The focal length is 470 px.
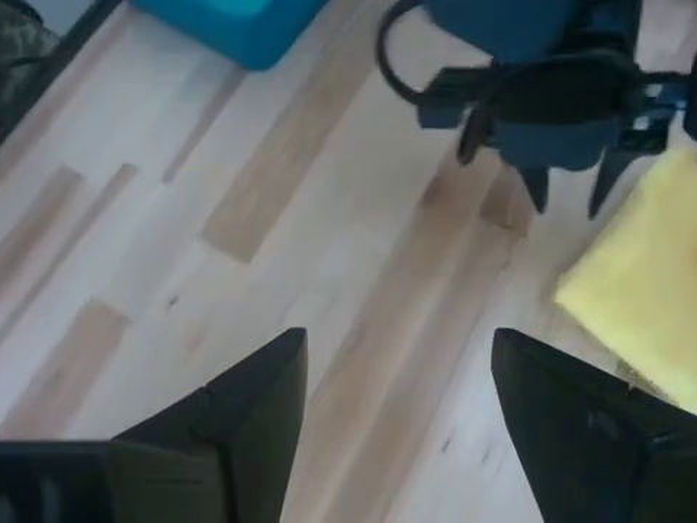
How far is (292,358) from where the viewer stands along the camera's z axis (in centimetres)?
8.8

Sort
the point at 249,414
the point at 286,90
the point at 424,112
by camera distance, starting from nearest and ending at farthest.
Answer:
the point at 249,414
the point at 424,112
the point at 286,90

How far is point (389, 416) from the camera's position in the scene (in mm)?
315

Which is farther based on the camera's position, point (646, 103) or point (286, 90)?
point (286, 90)

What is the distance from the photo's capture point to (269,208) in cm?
36.1

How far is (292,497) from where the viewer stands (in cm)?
30.2

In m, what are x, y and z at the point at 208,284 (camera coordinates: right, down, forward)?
(-0.102, 0.016, 0.345)

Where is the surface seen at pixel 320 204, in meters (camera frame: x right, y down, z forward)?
(-0.021, -0.044, 0.361)

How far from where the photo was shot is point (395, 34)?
1.332ft

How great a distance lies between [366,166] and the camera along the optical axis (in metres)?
0.370

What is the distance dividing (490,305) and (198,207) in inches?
9.05

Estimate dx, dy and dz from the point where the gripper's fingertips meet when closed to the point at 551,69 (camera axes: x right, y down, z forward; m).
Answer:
(0.082, -0.109, 0.109)

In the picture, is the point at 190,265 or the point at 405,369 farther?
the point at 190,265

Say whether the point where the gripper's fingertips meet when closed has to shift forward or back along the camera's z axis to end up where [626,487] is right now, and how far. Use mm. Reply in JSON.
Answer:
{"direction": "back", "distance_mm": 48}

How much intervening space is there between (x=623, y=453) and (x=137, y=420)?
0.324 meters

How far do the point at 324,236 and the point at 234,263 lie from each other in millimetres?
69

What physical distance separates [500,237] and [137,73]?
327 millimetres

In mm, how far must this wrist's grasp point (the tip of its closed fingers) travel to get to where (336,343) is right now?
225

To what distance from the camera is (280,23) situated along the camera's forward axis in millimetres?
365

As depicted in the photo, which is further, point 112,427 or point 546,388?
point 112,427

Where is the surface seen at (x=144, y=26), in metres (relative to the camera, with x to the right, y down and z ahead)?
(-0.178, -0.205, 0.413)

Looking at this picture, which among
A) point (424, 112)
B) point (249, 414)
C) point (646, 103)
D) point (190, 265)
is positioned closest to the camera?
point (249, 414)

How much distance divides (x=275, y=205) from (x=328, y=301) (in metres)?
0.086

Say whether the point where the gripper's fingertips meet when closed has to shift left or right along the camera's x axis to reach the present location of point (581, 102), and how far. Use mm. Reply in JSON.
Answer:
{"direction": "right", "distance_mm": 90}

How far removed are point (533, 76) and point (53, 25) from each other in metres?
0.412

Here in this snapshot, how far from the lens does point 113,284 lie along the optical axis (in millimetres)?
347

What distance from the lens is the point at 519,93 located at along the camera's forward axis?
0.722 ft
